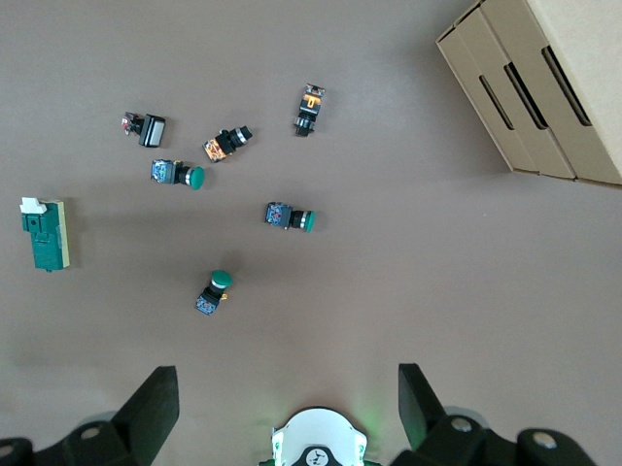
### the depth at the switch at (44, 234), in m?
I'd estimate 0.633 m.

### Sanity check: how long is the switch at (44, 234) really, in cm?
I'd say 12.8 cm.

